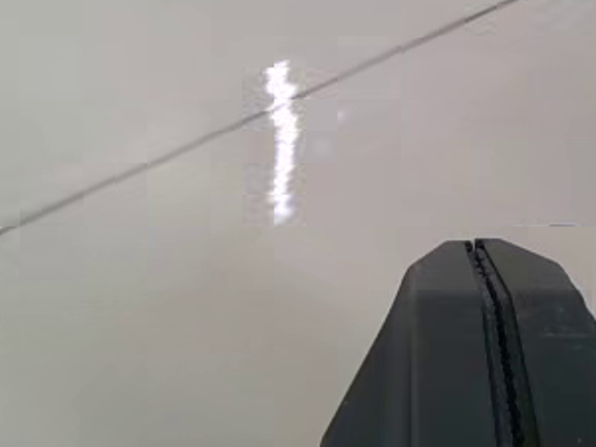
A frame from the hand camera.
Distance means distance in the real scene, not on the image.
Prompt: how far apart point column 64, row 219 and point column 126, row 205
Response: about 1.7 centimetres

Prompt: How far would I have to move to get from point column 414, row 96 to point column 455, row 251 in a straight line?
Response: about 16.9 centimetres

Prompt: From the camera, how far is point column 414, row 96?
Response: about 25.1 centimetres

